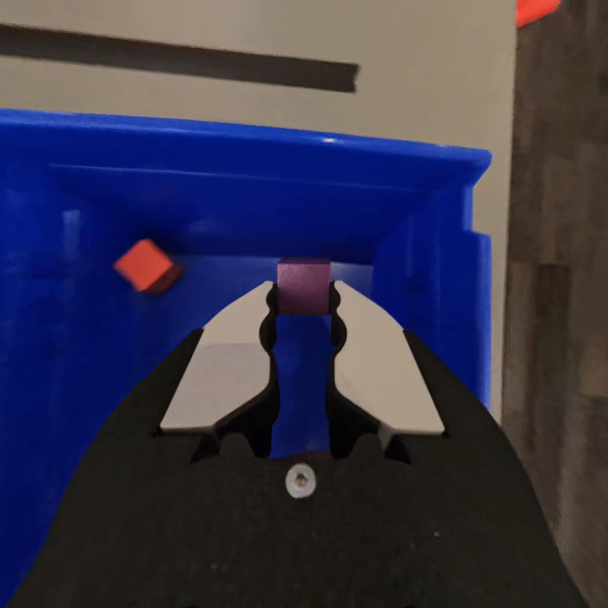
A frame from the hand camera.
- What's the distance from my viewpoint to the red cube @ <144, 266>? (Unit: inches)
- It's about 6.5 in away.
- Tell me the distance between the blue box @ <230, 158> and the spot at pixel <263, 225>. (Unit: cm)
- Around 6.0 cm, point to point.
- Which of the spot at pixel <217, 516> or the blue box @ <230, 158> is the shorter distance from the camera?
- Going with the spot at pixel <217, 516>.
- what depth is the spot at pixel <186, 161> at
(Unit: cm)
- About 11.3 cm from the camera.
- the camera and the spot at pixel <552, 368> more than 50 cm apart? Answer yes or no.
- yes
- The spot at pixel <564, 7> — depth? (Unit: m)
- Close to 1.014 m.
